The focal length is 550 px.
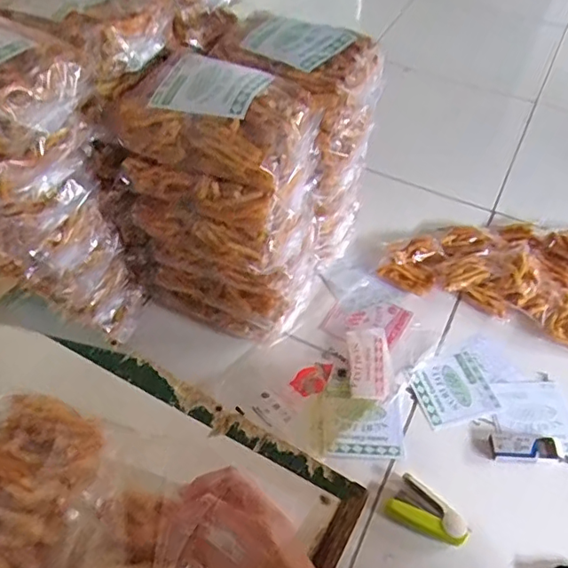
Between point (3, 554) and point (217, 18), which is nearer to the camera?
point (3, 554)

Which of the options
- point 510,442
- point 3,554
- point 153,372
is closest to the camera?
point 3,554

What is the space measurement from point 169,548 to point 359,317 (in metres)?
0.470

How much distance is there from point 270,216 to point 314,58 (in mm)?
190

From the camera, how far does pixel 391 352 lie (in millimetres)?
741

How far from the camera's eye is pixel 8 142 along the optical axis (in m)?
0.456

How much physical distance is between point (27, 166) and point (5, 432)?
0.760ft

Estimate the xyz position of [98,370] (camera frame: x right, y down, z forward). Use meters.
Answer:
(-0.171, 0.080, 0.507)

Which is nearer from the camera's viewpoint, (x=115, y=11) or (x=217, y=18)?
(x=115, y=11)

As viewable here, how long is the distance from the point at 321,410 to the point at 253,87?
378 mm

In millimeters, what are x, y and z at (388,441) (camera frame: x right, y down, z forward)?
(126, 190, 663)

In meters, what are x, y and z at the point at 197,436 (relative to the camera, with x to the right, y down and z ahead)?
(-0.075, 0.132, 0.478)

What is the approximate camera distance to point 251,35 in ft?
2.042

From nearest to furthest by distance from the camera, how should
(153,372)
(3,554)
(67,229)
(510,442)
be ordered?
(3,554) < (153,372) < (67,229) < (510,442)

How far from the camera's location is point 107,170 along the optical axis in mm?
622

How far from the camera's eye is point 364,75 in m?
0.612

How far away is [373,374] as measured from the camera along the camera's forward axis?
2.328ft

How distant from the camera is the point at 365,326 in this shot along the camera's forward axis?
0.780m

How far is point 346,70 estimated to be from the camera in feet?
2.007

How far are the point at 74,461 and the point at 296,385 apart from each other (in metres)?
0.332

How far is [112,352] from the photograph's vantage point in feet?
1.706

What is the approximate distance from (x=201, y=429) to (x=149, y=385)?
66 millimetres

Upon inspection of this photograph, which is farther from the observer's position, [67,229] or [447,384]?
[447,384]
